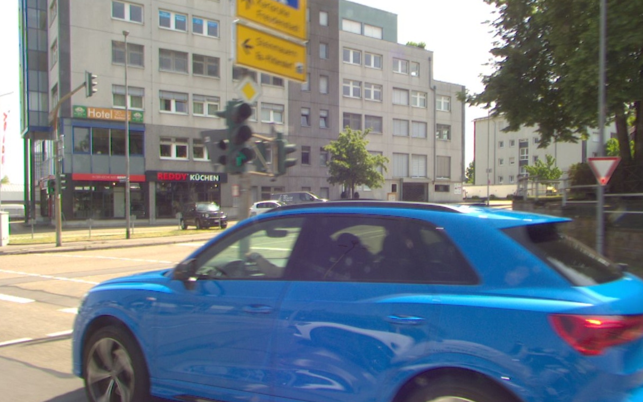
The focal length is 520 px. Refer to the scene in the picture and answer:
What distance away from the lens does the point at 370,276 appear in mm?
3433

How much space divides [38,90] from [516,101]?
35.9 metres

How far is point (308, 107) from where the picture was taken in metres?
47.6

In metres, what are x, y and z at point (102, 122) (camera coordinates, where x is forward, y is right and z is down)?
(37.88, -15.66, -5.36)

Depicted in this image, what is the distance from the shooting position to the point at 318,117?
48146mm

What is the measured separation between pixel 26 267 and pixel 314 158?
33735 mm

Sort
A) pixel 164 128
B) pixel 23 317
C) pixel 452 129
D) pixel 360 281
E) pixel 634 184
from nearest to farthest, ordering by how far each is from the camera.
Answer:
pixel 360 281, pixel 23 317, pixel 634 184, pixel 164 128, pixel 452 129

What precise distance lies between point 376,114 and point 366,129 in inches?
73.4

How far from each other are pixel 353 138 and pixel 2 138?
82.4 ft

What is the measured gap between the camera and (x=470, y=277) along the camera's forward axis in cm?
261

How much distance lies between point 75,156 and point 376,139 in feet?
89.8

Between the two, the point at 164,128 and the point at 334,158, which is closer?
the point at 164,128

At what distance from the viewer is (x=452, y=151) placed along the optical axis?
191 ft

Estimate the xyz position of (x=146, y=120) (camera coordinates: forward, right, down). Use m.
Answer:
(39.66, -13.11, -5.81)

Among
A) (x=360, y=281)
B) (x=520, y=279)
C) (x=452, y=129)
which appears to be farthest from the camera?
(x=452, y=129)

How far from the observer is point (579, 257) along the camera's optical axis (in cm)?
249

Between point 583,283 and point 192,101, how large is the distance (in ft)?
136

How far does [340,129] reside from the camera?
4963 cm

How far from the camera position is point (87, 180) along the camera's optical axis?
37.4m

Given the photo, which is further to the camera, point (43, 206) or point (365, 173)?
point (43, 206)

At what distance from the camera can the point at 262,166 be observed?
10422 mm

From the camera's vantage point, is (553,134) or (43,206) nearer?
(553,134)

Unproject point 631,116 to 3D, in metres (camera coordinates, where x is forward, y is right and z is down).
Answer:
(27.43, 16.39, -4.28)
